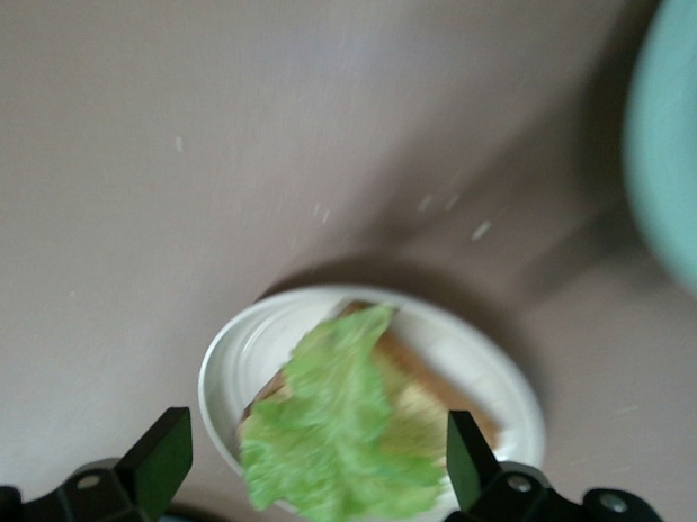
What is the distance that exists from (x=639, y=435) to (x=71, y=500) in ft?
0.901

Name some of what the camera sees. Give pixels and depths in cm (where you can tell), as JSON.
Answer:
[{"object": "plate", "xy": [242, 349], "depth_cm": 26.5}, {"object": "bread", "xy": [440, 405]}, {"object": "lettuce", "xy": [338, 440], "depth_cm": 24.9}]

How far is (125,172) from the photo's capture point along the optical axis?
24.1 centimetres

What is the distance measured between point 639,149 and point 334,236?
0.138 m

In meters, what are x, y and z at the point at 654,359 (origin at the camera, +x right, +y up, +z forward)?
(0.157, -0.051, 0.220)

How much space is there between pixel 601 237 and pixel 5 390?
45.4cm

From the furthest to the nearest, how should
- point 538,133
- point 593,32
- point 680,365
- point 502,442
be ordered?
1. point 502,442
2. point 680,365
3. point 538,133
4. point 593,32

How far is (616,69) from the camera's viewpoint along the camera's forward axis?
6.55 inches

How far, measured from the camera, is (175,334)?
0.290 m

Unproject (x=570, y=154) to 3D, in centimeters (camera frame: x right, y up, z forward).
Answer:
(9.5, 4.5, 18.4)

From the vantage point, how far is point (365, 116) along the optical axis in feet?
0.650

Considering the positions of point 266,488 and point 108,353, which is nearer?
point 266,488

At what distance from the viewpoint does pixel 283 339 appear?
25.8cm

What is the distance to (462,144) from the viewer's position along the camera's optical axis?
0.194 m

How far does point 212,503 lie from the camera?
373 mm

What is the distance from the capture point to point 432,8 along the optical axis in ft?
0.567

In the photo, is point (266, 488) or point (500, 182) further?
point (266, 488)

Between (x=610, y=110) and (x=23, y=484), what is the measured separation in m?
0.577
